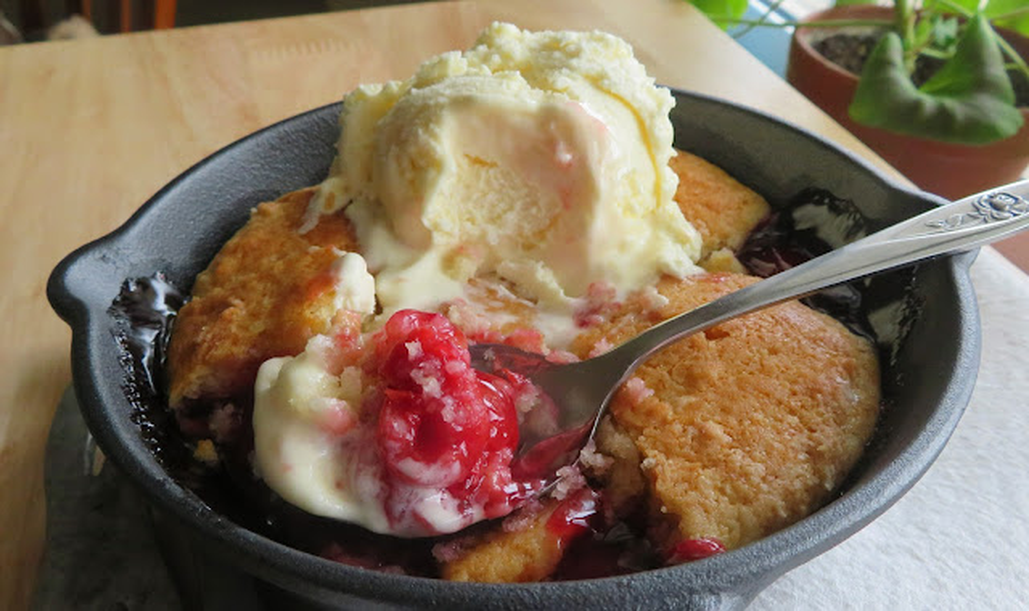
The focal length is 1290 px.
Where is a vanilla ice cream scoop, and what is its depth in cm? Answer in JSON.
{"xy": [515, 172], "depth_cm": 26.1}
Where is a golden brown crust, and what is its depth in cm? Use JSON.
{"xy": [745, 412], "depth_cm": 23.3}
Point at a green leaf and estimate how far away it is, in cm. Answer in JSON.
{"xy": [944, 95], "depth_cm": 39.3}
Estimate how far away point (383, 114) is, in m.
0.271
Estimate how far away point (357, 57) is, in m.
0.416
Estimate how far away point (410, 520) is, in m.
0.215
